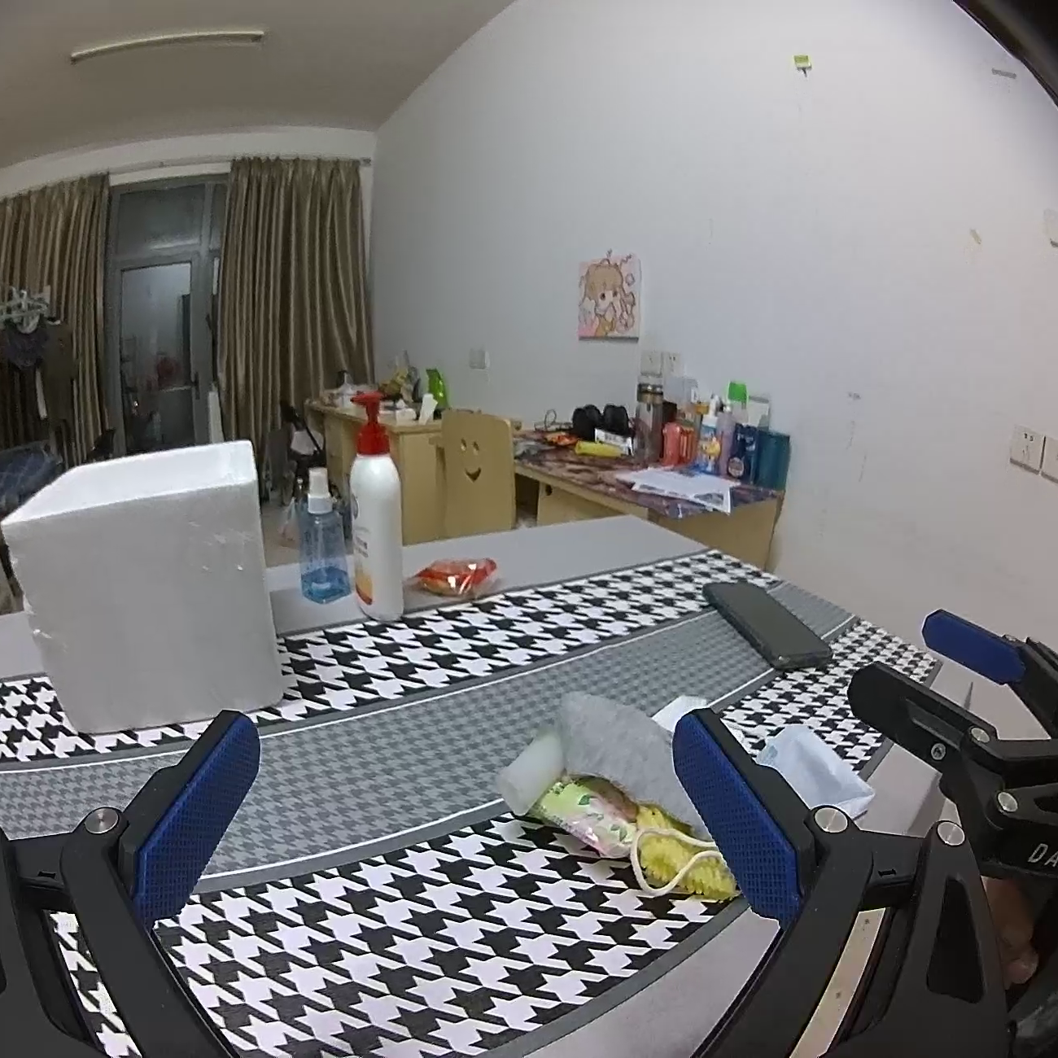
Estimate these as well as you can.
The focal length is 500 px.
Query: The yellow knitted cloth seen at 680,867 is the goal; which way does the blue spray bottle seen at 322,545 move relative to the camera: farther or closer?
Result: closer
Query: Taking the yellow knitted cloth seen at 680,867 as reference, does the lotion pump bottle seen at 375,513 lie to the right or left of it in the picture?
Result: left
Query: Taking the red snack packet as the fixed target, in which direction, right or left, must the white foam box seen at 143,586 travel within the frame?
Result: right
Query: Would getting the white sponge to the blue spray bottle seen at 322,545 involve moving it closer to the camera or farther from the camera?
Result: farther
